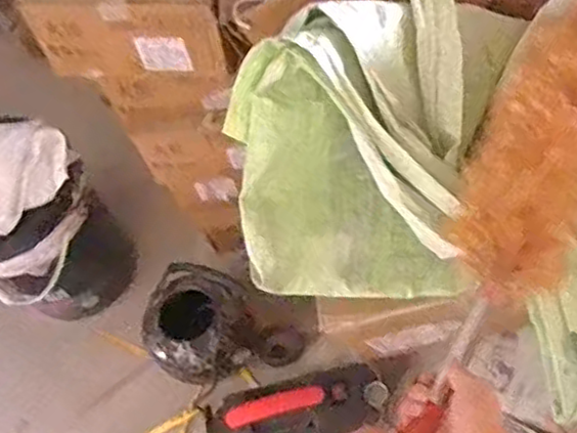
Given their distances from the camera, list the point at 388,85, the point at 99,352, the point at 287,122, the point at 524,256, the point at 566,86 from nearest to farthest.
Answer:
the point at 524,256, the point at 566,86, the point at 388,85, the point at 287,122, the point at 99,352

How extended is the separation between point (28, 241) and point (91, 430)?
1.576 feet

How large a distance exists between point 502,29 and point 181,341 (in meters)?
0.85

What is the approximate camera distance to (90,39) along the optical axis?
1180 mm

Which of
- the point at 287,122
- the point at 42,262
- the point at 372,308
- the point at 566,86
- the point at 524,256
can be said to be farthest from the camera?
the point at 42,262

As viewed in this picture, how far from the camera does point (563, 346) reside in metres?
0.84

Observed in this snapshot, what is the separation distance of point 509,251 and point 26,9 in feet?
3.00

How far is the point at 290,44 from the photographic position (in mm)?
887

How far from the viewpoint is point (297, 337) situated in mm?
1450

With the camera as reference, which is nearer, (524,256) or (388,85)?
(524,256)

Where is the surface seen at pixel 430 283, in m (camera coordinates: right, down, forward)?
(0.213, 0.099, 1.012)

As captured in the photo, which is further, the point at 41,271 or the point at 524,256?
the point at 41,271

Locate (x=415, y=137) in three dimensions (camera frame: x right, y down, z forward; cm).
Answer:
(15.5, -9.3, 83.7)

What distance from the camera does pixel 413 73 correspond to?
0.89 m

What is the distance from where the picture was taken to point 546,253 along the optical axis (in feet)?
1.92

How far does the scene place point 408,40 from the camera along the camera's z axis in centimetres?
90.2

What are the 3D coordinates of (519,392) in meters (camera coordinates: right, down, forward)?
(0.390, 0.295, 1.103)

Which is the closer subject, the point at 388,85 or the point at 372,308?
the point at 388,85

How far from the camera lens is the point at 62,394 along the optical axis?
1.62 metres

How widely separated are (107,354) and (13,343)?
0.26 m

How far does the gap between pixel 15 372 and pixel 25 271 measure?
0.43 m

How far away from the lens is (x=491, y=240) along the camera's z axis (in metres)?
0.60

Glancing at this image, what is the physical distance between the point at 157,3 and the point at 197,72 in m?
0.11
